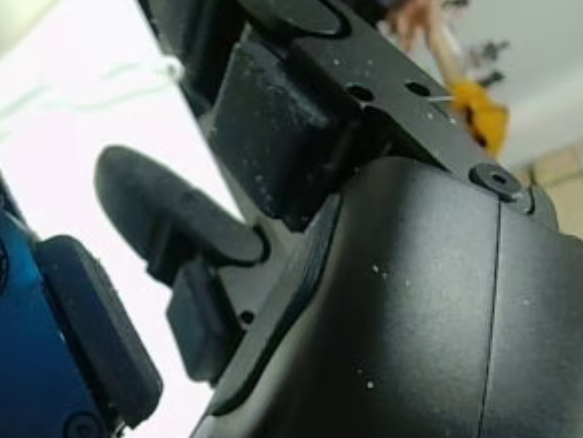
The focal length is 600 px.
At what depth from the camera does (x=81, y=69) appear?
1.458 ft

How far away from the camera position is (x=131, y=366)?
7.6cm

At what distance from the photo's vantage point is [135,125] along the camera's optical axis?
0.486m

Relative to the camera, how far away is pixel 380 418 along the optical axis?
0.058m

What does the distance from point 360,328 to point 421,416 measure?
0.034ft

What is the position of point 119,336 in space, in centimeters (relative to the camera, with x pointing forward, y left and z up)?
(7.6, 2.2, -1.5)

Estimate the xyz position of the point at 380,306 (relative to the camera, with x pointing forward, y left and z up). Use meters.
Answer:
(0.065, -0.009, -0.009)

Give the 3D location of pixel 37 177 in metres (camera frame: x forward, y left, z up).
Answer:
(0.355, 0.154, 0.026)

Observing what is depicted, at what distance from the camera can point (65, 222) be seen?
0.366 m

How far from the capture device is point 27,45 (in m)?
0.394

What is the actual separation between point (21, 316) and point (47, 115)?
349 mm

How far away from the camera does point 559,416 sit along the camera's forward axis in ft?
0.212

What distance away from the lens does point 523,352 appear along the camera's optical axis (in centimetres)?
6.7

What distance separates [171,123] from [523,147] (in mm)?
3314

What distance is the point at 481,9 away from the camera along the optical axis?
12.422ft
